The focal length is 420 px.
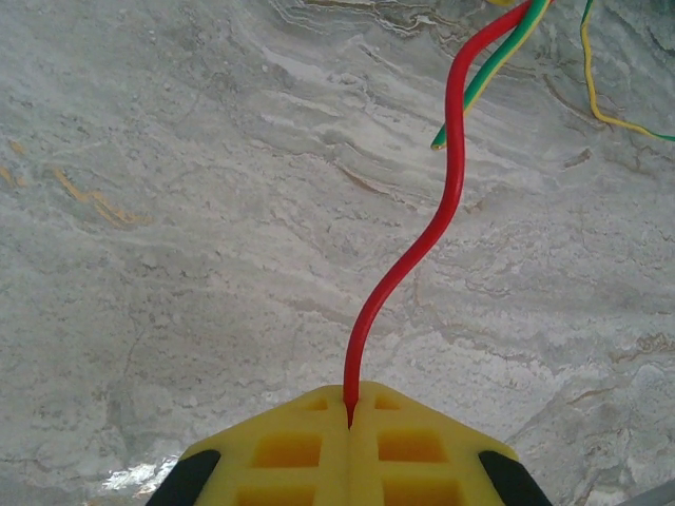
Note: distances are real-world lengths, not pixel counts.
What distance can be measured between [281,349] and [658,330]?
0.236 m

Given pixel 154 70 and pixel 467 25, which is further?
pixel 467 25

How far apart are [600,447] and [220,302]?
22.2 cm

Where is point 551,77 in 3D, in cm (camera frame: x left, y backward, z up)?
(-11.4, -22.4, 9.6)

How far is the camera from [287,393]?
0.160m

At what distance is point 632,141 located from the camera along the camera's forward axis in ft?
0.816

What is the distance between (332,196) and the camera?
171 millimetres

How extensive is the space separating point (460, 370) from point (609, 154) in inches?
6.26

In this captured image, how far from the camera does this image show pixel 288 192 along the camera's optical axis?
0.163m

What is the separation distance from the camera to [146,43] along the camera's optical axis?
14.5 centimetres

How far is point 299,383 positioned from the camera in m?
0.162

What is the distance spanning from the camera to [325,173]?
6.68 inches

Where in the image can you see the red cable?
(451, 200)

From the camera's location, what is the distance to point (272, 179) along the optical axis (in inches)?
6.33

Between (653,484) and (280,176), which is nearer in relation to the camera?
(280,176)

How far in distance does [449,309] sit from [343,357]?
0.056m

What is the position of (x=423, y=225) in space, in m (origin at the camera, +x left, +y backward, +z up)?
(-0.037, -0.187, 0.013)

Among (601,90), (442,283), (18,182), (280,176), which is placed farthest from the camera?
(601,90)
